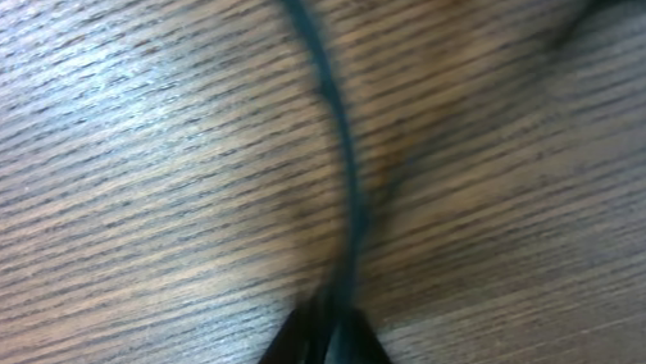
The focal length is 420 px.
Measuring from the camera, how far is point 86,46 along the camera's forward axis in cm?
8.0

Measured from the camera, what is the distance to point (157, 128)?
0.085 meters

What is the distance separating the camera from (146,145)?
0.086 m

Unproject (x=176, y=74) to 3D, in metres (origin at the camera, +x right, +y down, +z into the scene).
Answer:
(-0.028, -0.021, 0.081)

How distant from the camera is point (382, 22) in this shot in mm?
77

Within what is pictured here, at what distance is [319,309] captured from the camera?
97mm

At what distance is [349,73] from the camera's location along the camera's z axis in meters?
0.080

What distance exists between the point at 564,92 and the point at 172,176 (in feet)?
0.266

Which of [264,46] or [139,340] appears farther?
[139,340]

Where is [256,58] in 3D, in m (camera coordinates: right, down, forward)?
(-0.013, -0.024, 0.080)

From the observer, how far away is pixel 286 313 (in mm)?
99

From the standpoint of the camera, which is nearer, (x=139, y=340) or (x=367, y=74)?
(x=367, y=74)

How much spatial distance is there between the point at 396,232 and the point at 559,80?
44 mm

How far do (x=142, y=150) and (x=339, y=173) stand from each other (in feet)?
0.134

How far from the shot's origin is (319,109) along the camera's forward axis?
0.083 meters

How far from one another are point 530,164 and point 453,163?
0.016 metres

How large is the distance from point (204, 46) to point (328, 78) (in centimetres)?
2.4

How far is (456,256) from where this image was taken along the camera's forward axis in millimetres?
92

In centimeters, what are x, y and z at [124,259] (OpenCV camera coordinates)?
(-4.5, 1.8, 9.6)

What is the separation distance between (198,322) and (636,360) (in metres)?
0.108
